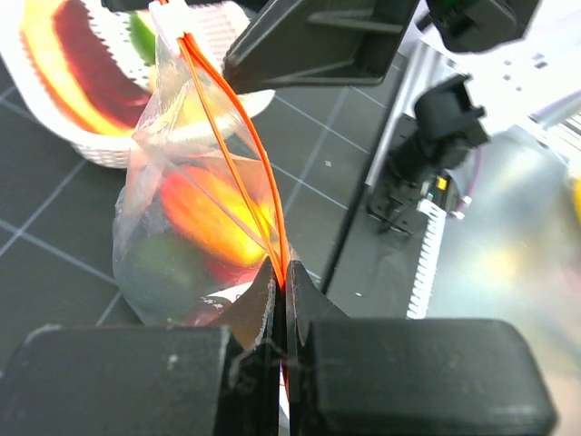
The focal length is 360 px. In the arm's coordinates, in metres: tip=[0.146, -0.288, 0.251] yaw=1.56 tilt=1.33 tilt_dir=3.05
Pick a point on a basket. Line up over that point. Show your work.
Basket: pixel (222, 20)
Spot straight below the gripper: (213, 336)
Gap right in the image ≈ -0.030 m (measured in the arm's xy plane; from this camera angle, the point appears right of the landing spot)
Gap up in the image ≈ 0.364 m
Image right, in the arm's axes = (cos(yaw), sin(yaw)) = (cos(1.56), sin(1.56)) = (0.011, 1.000)
Image up, in the arm's axes = (-sin(yaw), cos(yaw)) = (-1.000, 0.011)
Move = gap right × image right + gap up × image up = -0.030 × (0.011, 1.000) + 0.364 × (-1.000, 0.011) = (-0.364, -0.026) m
Target = tip + move = (0.146, -0.288) + (-0.364, -0.026) = (-0.218, -0.314) m
Length of the move = √((-0.364)² + (-0.026)²) = 0.365 m
Lined up already (within 0.02 m)? 0.365 ≥ 0.02, so no
